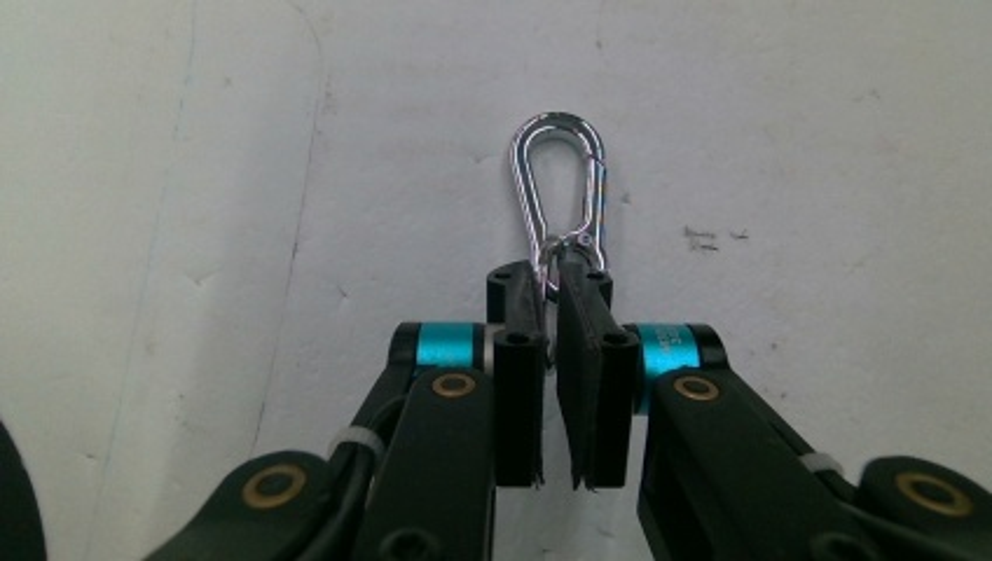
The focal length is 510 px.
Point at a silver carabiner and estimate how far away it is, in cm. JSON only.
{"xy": [553, 125], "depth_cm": 12.8}
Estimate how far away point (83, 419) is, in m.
0.12
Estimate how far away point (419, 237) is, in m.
0.13
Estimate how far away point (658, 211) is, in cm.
12.6
